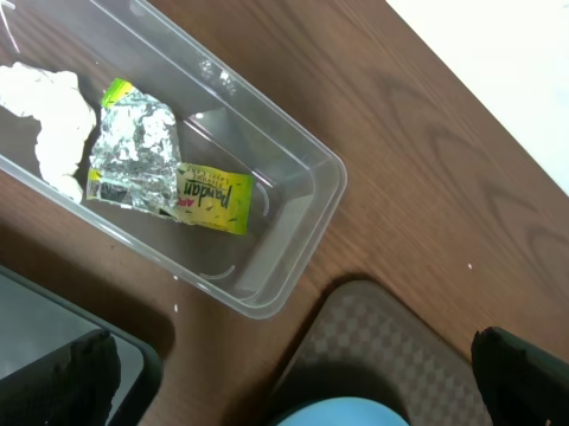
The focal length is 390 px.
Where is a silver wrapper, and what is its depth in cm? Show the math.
Location: (136, 148)
Opposite edges: (131, 207), (141, 92)
Apparent span = sqrt((141 - 131)^2 + (207 - 92)^2) = 115 px
True span: about 8.8 cm
Distance = focal length * true span / apparent span = 390 * 8.8 / 115 = 29.8 cm
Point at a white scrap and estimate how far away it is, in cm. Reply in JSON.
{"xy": [36, 92], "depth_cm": 27.1}
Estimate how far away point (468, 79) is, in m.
0.504
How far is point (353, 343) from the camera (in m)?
0.376
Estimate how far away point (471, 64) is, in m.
0.484
